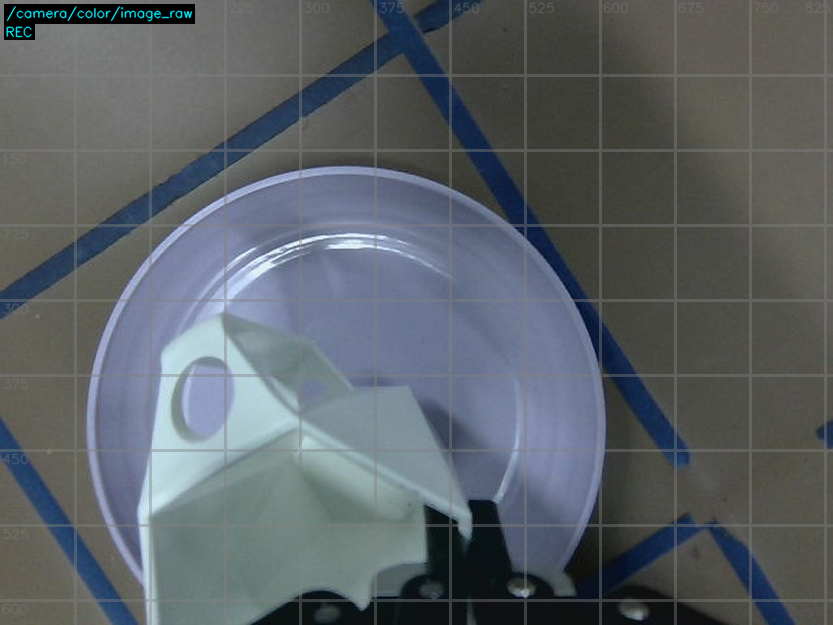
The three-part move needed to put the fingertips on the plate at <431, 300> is 0.8 centimetres to the left, 5.4 centimetres up and 9.6 centimetres forward.
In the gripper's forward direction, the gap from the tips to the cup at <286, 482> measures 4.1 centimetres.
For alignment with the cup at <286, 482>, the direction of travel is left.
